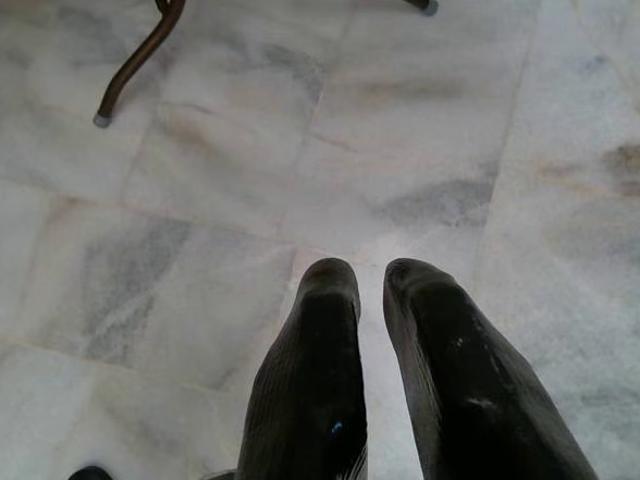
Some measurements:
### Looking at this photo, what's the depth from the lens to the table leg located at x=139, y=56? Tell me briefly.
About 72.6 centimeters from the camera.

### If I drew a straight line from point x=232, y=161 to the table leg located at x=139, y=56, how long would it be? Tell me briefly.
Approximately 22.5 centimeters.

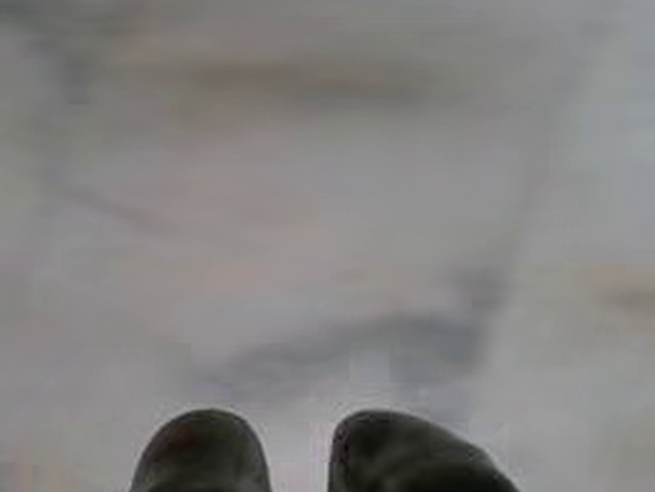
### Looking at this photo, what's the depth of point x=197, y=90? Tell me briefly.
About 79.1 centimeters from the camera.

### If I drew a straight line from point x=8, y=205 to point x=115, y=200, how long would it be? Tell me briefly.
Approximately 8.2 centimeters.

